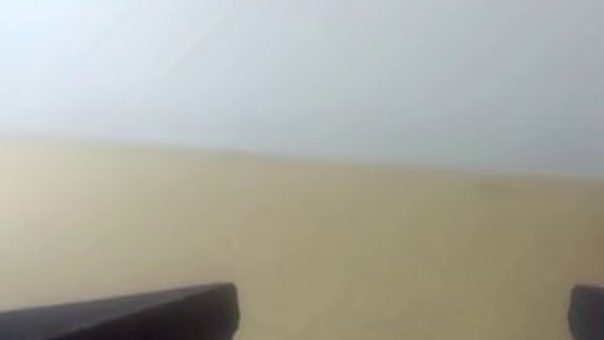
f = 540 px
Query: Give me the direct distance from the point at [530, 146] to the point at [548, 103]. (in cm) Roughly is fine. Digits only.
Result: 6
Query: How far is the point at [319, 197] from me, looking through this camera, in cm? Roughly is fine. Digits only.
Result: 51
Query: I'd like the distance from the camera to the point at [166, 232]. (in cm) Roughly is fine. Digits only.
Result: 47
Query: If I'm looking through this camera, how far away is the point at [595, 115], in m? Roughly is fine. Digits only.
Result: 0.57
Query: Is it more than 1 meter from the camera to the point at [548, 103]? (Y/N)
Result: N
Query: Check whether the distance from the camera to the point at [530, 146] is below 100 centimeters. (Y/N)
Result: Y
